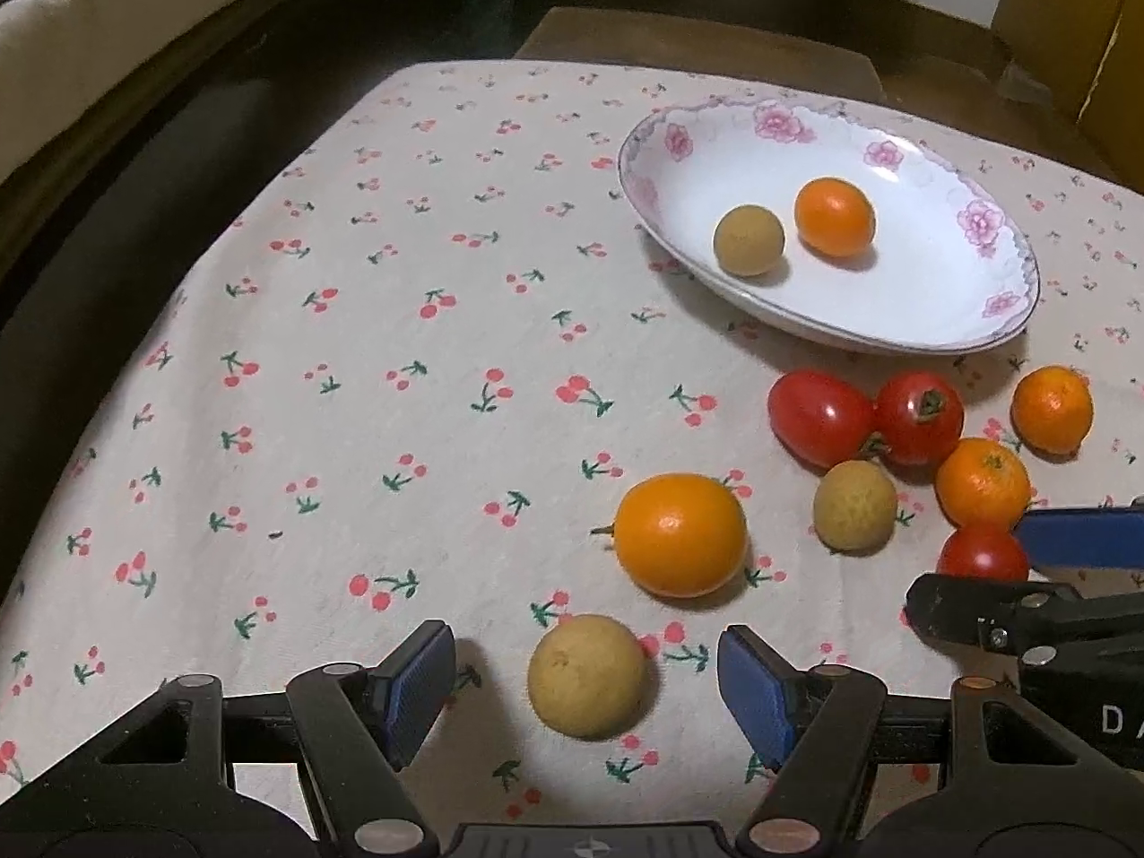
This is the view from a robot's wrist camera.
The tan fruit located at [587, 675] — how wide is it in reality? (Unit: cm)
Maybe 3.0 centimeters.
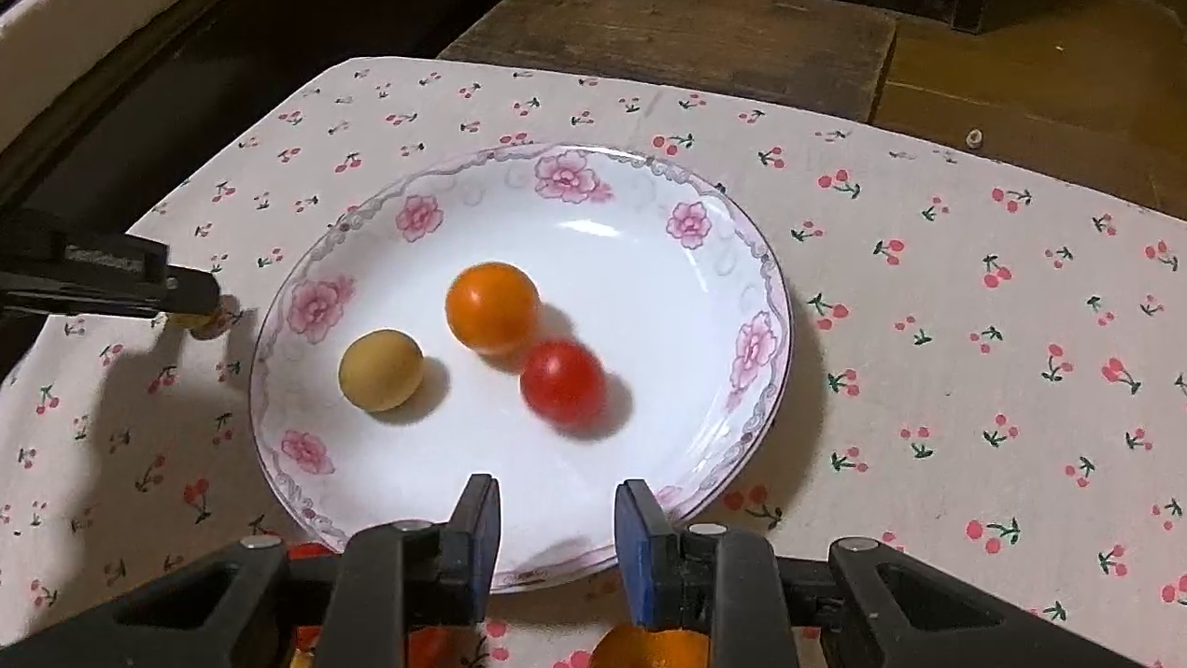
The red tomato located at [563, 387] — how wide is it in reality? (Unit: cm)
Maybe 2.7 centimeters.
